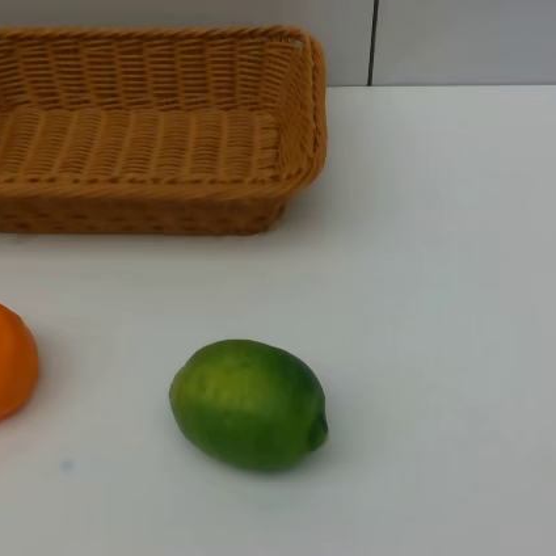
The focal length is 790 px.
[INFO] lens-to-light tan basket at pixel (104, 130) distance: 63.3 cm.
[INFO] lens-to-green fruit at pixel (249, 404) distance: 38.5 cm.
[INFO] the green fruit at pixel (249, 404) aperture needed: 8.4 cm.
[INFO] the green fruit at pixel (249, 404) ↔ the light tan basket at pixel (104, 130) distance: 33.1 cm.
